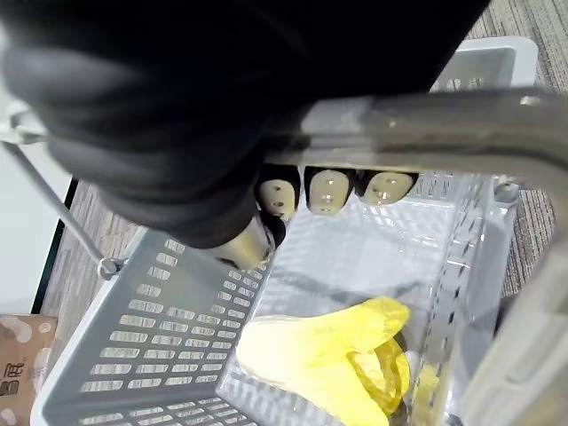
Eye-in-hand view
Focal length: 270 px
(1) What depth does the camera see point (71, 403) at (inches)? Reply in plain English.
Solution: Around 8.5 inches.
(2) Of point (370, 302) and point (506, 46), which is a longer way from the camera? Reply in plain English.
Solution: Point (370, 302), I'd say.
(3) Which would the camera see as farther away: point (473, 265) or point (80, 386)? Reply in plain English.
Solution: Probably point (80, 386).
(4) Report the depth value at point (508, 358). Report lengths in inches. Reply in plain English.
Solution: Approximately 2.5 inches.
